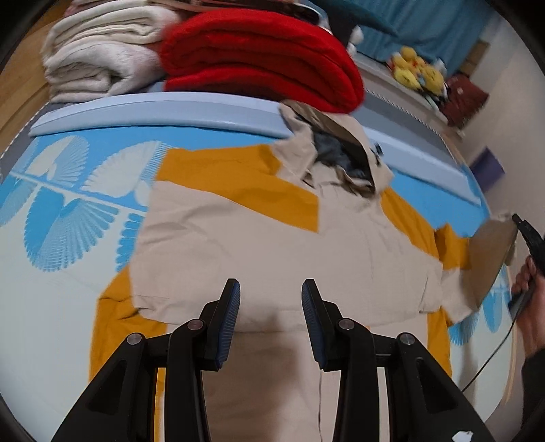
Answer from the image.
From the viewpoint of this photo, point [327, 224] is 32.5 centimetres away.
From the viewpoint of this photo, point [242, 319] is 23.5 centimetres away.
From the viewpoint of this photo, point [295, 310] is 25.4 centimetres away.
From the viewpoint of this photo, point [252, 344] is 22.2 centimetres away.
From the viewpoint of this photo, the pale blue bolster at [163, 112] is 36.9 centimetres away.
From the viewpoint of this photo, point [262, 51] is 35.2 centimetres away.
